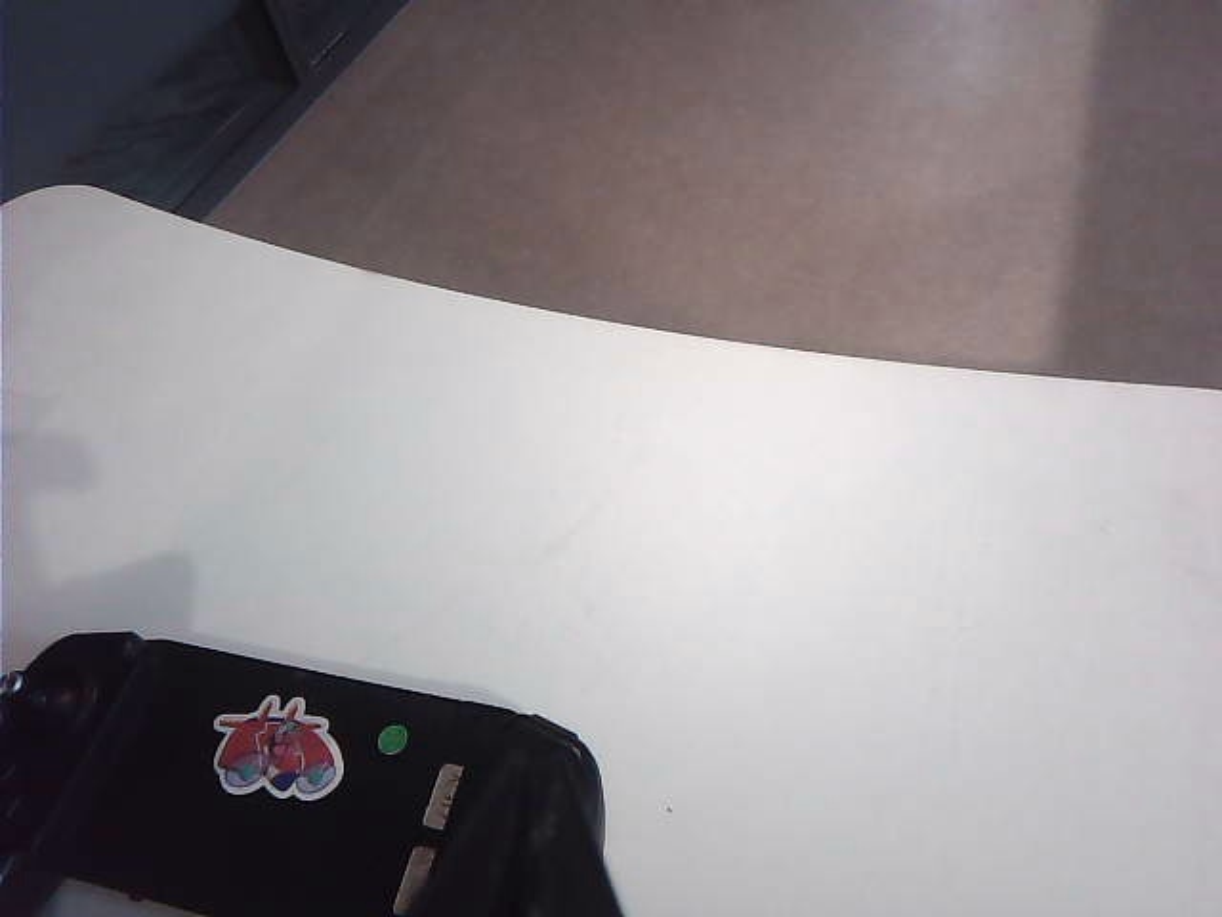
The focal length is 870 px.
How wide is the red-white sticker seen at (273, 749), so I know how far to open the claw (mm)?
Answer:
roughly 41 mm
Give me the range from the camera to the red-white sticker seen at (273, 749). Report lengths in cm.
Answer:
roughly 28.9 cm
